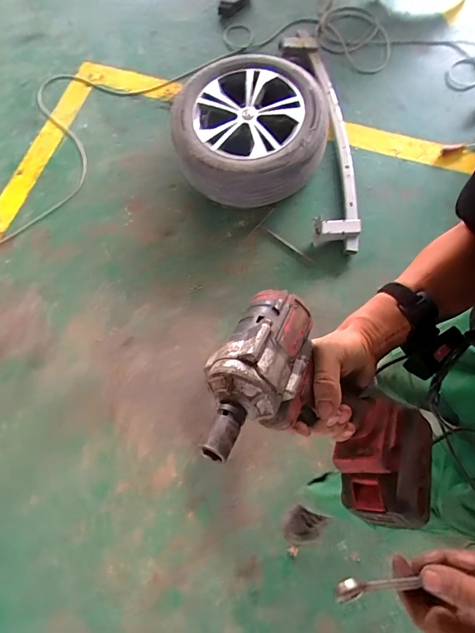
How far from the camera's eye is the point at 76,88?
5.815ft

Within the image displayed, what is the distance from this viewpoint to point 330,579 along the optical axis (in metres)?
1.163

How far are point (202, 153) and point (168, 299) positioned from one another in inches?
22.56

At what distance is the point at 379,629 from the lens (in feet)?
3.627

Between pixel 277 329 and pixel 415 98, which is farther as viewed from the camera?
pixel 415 98

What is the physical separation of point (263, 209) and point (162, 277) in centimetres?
50.2

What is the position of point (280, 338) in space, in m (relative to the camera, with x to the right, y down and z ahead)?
(0.037, 0.019, 0.317)

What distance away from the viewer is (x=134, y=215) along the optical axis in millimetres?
1574

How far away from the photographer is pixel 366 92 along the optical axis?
1.676m

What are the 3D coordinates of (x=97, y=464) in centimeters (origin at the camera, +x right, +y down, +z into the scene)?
(-53.8, 56.9, 144.1)

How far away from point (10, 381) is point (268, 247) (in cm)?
112.2

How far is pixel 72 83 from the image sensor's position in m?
1.772

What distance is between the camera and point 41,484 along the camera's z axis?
1.394 meters

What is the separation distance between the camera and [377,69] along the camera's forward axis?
172.8 cm

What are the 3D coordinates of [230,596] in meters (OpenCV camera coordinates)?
(-0.021, 0.883, 1.181)

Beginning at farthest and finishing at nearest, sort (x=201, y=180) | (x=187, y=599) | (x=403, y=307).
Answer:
(x=201, y=180) > (x=187, y=599) > (x=403, y=307)

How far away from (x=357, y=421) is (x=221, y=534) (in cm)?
107.5

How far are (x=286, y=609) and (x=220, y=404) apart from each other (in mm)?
1191

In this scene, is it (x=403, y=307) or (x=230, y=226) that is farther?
(x=230, y=226)

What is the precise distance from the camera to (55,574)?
130.6 cm

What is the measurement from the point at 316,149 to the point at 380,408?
1.304m

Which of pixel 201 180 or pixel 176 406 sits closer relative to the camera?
pixel 176 406

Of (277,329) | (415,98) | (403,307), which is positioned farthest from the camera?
(415,98)
